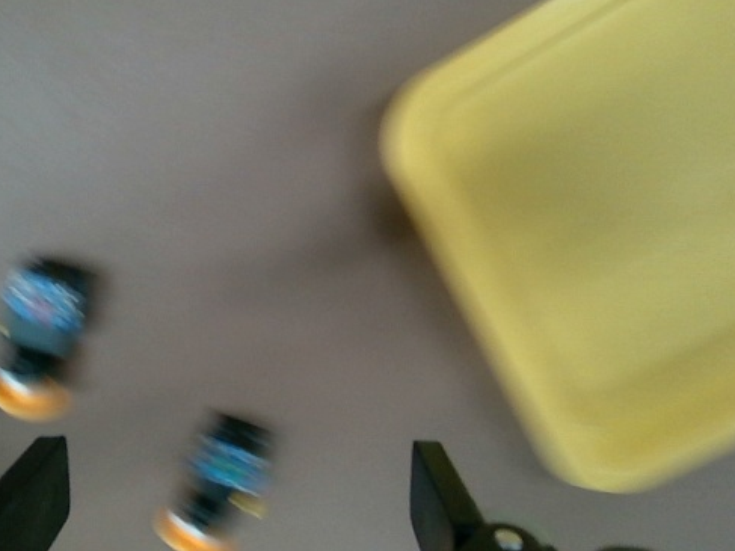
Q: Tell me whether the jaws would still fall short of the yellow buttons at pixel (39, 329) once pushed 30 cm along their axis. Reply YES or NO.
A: NO.
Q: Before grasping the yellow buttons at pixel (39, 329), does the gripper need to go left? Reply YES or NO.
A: YES.
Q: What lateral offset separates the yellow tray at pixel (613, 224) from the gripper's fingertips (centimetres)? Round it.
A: Should be 19 cm to the right.
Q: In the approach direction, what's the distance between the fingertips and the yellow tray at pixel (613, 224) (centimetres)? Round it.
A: 15 cm.
